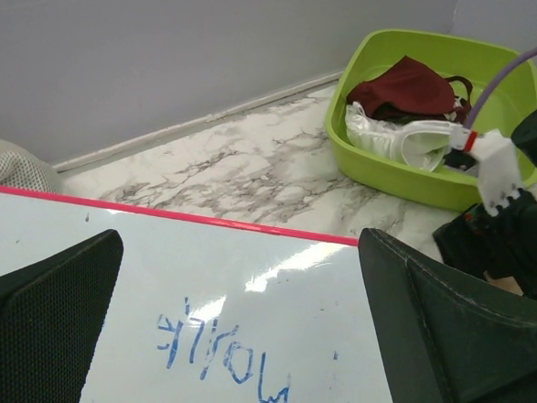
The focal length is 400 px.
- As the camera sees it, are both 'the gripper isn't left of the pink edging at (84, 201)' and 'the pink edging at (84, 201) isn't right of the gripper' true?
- Yes
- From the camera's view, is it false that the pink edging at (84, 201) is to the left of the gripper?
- No
